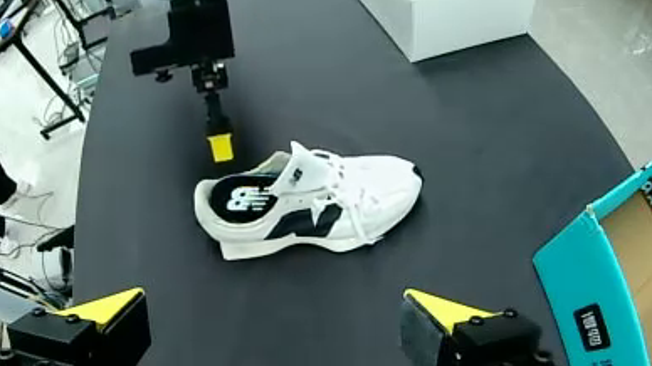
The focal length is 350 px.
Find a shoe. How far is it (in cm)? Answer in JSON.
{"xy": [320, 198], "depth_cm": 41.4}
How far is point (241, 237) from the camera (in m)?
0.423
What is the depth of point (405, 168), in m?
0.430
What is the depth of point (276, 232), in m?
0.423
